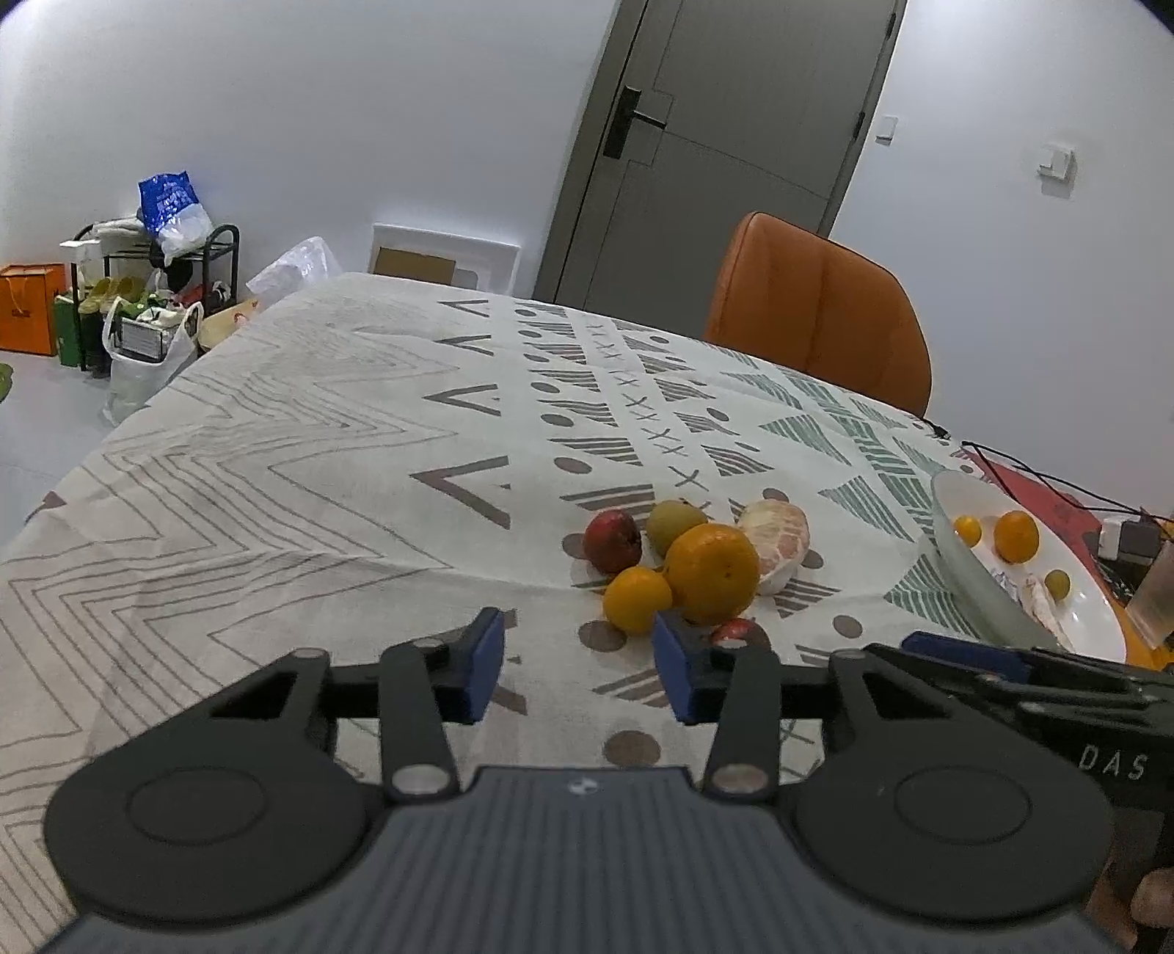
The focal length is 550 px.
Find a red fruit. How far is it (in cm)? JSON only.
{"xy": [613, 534], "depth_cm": 21.1}
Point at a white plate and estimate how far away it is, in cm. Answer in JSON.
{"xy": [976, 577], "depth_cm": 24.6}
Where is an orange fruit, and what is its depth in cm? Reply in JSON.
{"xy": [711, 564], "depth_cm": 19.6}
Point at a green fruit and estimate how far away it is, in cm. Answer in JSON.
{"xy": [670, 518], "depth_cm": 23.0}
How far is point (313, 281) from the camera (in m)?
1.299
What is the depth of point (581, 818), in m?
0.053
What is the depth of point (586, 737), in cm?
15.4
